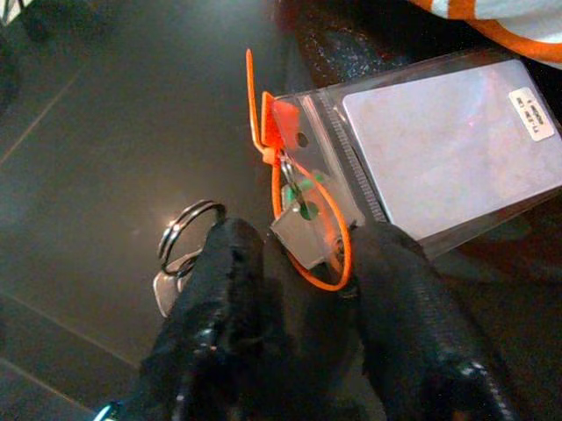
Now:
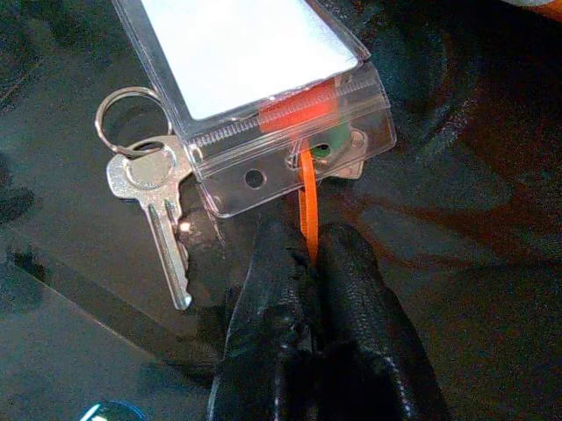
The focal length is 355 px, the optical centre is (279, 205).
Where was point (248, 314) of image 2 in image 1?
on the gripper
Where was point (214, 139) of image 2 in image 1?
moved
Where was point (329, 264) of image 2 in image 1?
on the gripper
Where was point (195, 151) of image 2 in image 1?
moved
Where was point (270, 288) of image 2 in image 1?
on the gripper
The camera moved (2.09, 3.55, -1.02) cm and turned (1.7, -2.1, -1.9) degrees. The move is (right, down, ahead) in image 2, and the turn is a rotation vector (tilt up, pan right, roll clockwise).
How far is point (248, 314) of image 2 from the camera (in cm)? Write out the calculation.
In image 1: it moves with the camera, so can't triangulate
Depth by eye: about 6.3 cm
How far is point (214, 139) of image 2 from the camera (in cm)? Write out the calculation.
In image 1: it moved, so can't triangulate
Depth by eye: about 10.2 cm
